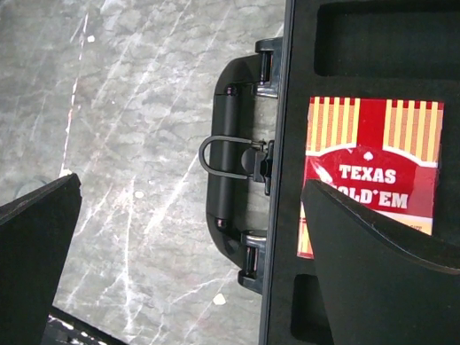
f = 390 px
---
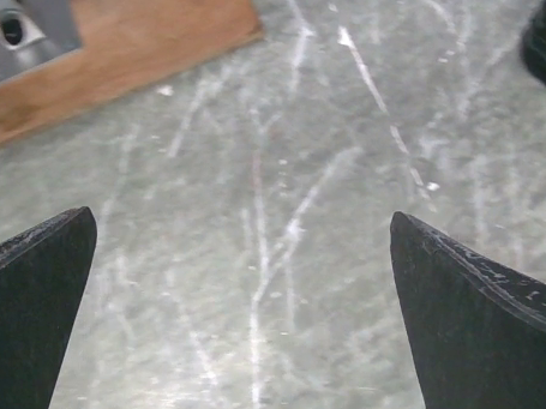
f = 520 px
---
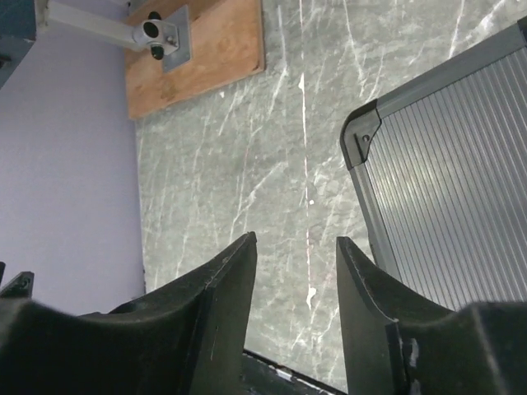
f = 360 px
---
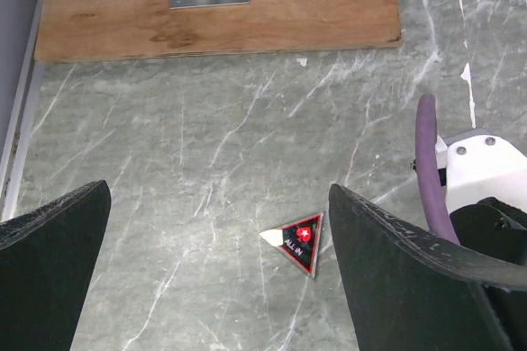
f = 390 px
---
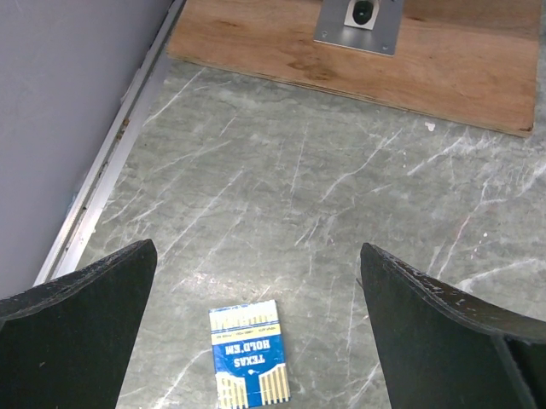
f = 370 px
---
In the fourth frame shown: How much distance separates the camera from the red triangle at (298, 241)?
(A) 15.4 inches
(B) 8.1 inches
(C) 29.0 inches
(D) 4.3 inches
A
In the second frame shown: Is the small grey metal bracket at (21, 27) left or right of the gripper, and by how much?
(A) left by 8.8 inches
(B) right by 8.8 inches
A
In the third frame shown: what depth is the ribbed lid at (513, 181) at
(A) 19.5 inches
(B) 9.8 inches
B
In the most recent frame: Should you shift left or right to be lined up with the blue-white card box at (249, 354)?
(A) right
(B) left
B
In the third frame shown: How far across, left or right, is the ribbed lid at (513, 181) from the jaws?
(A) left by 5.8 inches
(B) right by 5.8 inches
B
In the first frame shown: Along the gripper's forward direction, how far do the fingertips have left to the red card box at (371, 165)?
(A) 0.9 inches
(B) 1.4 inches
B
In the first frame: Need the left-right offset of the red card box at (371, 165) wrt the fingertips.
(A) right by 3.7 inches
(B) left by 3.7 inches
A
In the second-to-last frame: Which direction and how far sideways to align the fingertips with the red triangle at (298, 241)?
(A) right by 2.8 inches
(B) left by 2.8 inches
A
